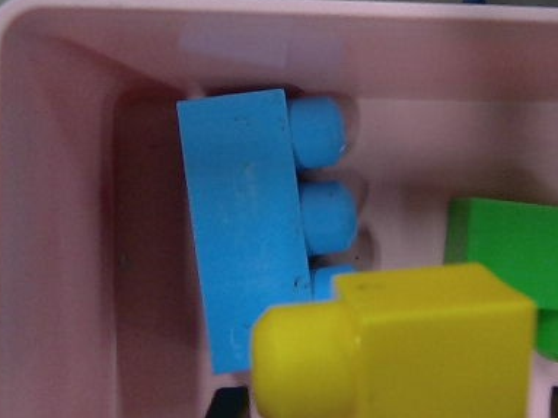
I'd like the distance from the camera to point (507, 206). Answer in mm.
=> 240 mm
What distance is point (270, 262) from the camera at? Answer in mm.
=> 240 mm
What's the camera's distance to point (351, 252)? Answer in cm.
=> 27.3 cm
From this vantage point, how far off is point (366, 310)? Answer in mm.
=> 141 mm
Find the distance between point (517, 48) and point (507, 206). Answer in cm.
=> 6.5 cm
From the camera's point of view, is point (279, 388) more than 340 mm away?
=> nope
